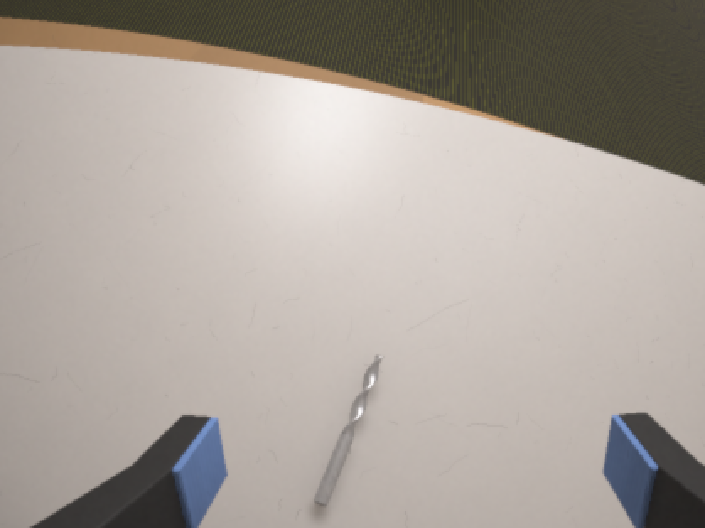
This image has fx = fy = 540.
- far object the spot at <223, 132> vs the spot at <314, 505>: The spot at <223, 132>.
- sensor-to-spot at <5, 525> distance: 16.4 centimeters.
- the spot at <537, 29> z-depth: 182.5 centimeters.
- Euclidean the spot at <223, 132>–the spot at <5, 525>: 20.8 centimeters.
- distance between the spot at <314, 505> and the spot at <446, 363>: 8.6 centimeters.
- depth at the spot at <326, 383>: 22.0 centimeters.
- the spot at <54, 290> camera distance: 21.0 centimeters.
